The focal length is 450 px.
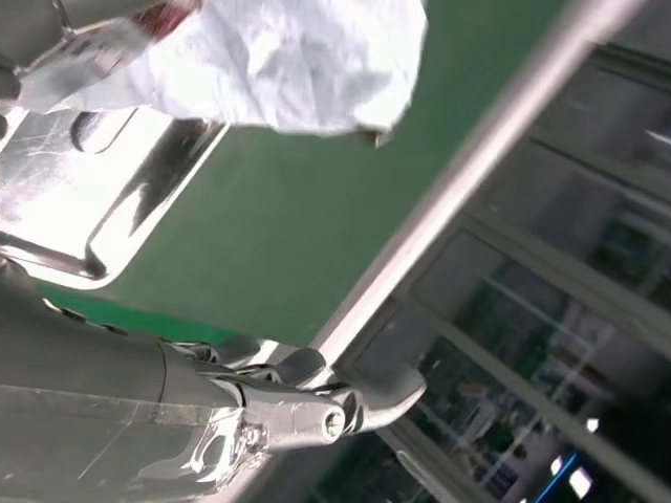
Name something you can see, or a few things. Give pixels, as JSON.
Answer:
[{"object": "parcel", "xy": [279, 51]}, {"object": "scale pan", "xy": [111, 188]}]

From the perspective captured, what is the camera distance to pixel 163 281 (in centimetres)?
43.4

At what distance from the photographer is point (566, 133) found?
287.0cm

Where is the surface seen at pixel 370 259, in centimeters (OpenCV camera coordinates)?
(5.3, 1.2, 70.5)

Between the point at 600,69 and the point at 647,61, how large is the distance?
23.3cm

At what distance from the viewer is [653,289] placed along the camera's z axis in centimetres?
256.1

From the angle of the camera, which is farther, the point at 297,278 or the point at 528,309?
the point at 528,309

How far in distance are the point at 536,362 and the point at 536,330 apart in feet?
0.585

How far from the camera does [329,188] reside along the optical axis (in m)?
0.536

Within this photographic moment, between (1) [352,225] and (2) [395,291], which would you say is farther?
(2) [395,291]

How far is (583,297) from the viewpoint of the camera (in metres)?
2.639

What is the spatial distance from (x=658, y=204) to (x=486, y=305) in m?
1.069

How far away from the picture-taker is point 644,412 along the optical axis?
96.01 inches

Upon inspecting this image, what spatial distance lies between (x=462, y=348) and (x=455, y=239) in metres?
0.681

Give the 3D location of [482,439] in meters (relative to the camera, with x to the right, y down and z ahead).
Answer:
(0.839, 1.079, 2.624)

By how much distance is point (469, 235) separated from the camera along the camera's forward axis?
291.3 cm

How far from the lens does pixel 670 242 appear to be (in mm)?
2590

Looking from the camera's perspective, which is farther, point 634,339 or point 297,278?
point 634,339
